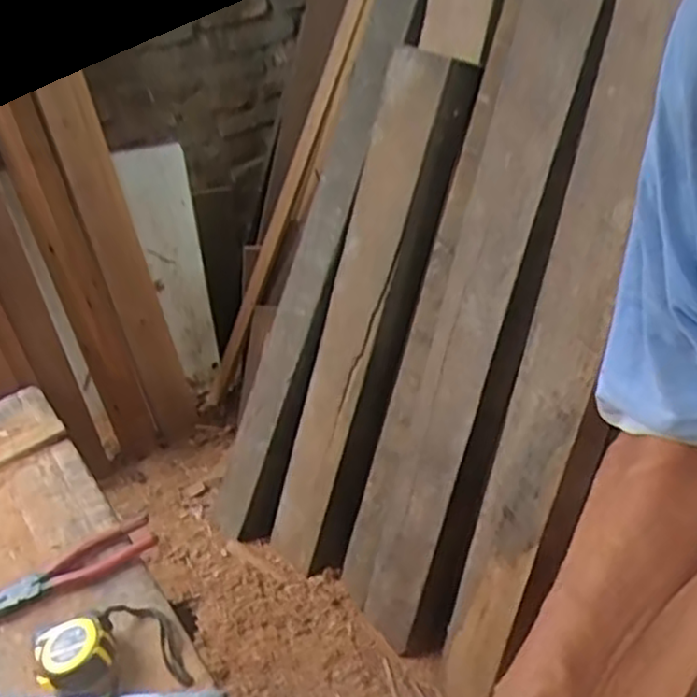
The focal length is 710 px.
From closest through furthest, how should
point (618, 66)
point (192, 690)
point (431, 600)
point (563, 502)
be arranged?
1. point (192, 690)
2. point (618, 66)
3. point (563, 502)
4. point (431, 600)

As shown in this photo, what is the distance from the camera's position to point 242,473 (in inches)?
52.57

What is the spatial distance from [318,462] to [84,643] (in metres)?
0.674

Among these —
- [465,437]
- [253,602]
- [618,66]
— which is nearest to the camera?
[618,66]

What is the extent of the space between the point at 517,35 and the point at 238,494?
2.993 feet

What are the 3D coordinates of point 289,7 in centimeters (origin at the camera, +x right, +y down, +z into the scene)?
(-19.7, -113.3, 236.2)

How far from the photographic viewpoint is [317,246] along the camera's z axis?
1.246 metres

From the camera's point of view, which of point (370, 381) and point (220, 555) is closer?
point (370, 381)

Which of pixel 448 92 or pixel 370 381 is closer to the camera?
pixel 448 92

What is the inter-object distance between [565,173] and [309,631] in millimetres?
901

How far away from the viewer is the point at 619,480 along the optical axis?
0.427m

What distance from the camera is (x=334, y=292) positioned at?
121.0cm

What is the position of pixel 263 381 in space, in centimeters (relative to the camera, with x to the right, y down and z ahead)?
(-16.1, 6.2, 133.3)

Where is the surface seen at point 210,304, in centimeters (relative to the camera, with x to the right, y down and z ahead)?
(-38.4, -12.4, 197.8)

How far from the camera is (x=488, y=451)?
42.05 inches

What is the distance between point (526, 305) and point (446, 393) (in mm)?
206

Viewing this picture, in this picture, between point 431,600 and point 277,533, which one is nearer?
point 431,600

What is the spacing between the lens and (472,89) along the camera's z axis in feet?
3.479

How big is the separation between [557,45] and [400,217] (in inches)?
14.41

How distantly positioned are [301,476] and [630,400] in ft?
3.109

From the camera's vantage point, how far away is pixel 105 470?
1.504 m

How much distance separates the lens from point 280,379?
1300 mm

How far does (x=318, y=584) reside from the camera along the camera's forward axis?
1322 mm
